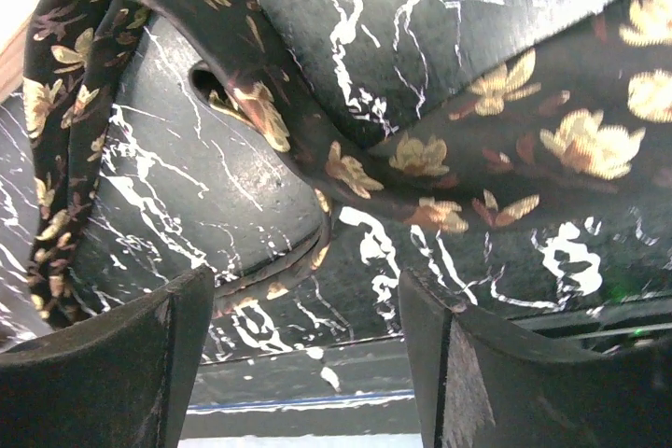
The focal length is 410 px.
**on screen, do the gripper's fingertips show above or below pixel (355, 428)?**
In the photo, the gripper's fingertips are above pixel (355, 428).

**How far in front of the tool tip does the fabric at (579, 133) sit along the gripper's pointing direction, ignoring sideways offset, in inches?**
Approximately 1.9 inches.

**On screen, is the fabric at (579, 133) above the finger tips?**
Yes.

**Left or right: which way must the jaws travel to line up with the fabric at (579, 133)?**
Should be right.

